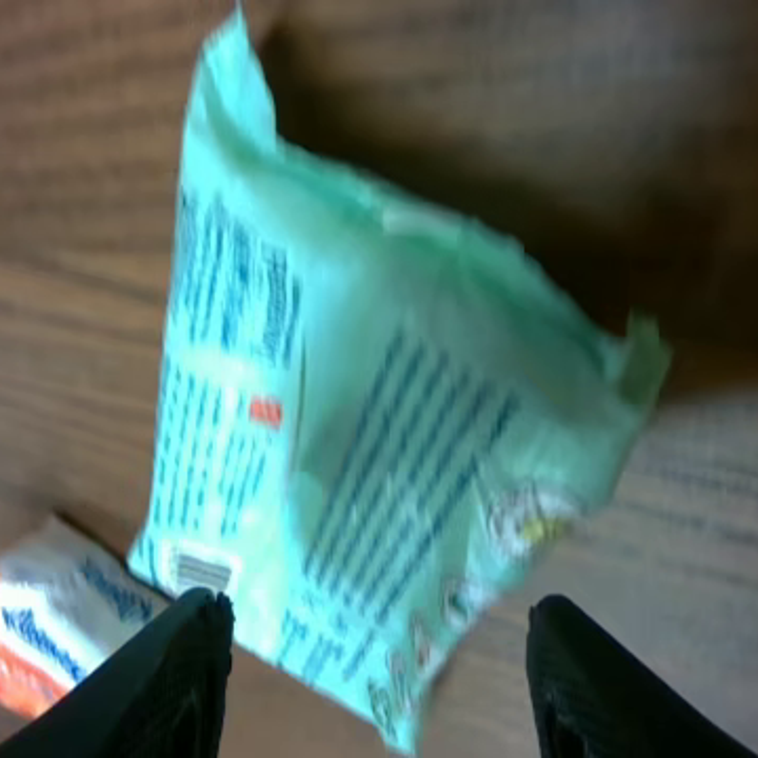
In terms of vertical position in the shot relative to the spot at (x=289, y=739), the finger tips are further up.
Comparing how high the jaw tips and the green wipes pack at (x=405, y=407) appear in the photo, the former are lower.
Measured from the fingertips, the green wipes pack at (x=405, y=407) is 0.03 meters away.
